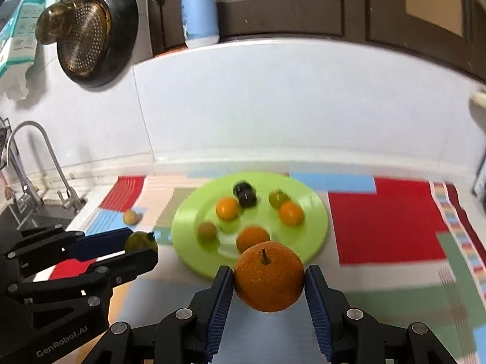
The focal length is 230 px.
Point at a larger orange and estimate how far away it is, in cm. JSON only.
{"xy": [269, 277], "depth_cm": 10.6}
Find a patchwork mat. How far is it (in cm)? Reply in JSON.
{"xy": [387, 223], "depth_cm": 31.3}
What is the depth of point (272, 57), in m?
0.28
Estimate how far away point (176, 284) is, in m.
0.25
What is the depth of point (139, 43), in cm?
27.4
